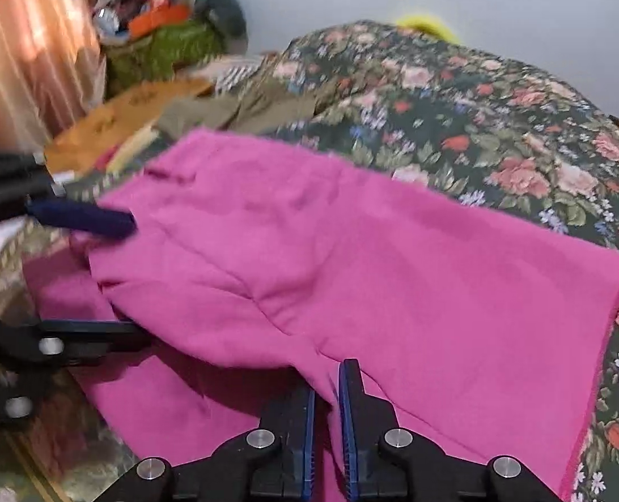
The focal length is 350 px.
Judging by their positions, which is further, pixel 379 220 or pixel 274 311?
pixel 379 220

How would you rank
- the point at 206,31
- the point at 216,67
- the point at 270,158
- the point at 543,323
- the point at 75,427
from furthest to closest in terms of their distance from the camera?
1. the point at 206,31
2. the point at 216,67
3. the point at 270,158
4. the point at 543,323
5. the point at 75,427

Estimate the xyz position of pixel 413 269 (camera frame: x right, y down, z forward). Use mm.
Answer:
(57, 10, 187)

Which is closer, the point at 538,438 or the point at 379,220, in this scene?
the point at 538,438

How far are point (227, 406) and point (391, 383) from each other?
0.230 ft

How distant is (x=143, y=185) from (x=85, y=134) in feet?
2.20

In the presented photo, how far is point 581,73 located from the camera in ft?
3.22

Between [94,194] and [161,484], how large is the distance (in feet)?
1.50

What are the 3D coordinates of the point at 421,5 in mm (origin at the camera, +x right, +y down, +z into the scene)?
(446, -1041, 1142)

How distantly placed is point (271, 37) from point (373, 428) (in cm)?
184.6

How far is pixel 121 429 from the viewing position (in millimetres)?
113

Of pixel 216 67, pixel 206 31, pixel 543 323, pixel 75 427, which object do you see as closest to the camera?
pixel 75 427

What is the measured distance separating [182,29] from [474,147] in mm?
1581

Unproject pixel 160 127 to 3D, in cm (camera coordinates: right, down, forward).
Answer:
(-24.1, -20.5, 51.1)

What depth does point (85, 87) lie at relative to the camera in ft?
4.43

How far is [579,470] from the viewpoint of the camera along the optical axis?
4.57 inches

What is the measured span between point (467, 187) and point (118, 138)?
65.6 cm

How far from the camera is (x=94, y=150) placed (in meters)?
0.60

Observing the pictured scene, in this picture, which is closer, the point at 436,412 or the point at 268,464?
the point at 268,464

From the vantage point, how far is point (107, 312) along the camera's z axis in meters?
0.15

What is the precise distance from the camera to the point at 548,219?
0.803ft

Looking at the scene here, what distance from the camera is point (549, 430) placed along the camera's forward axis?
120 millimetres

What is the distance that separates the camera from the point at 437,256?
19.4cm
